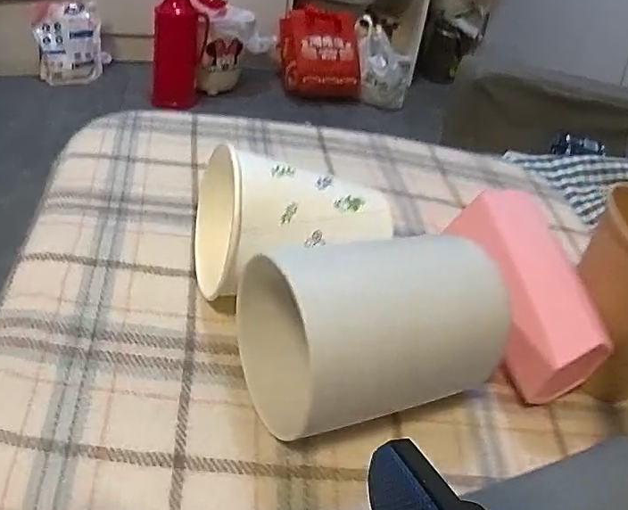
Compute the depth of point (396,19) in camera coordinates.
The camera is 192.7 centimeters from point (396,19).
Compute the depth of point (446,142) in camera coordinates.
The camera is 100.8 centimeters from point (446,142).
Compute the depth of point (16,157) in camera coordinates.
The camera is 118.6 centimeters from point (16,157).
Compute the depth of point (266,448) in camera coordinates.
The camera is 21.2 centimeters from point (266,448).
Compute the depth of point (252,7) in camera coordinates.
The camera is 163.4 centimeters from point (252,7).
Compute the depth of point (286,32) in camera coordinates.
The camera is 162.4 centimeters from point (286,32).
